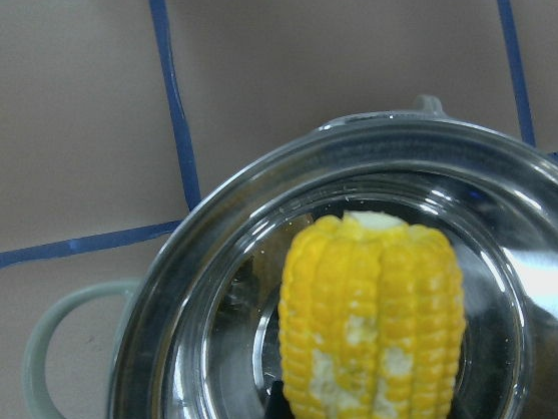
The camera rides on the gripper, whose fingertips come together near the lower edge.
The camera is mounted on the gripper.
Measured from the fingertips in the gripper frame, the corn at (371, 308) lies 0.1 cm right, 4.2 cm up and 2.7 cm back.
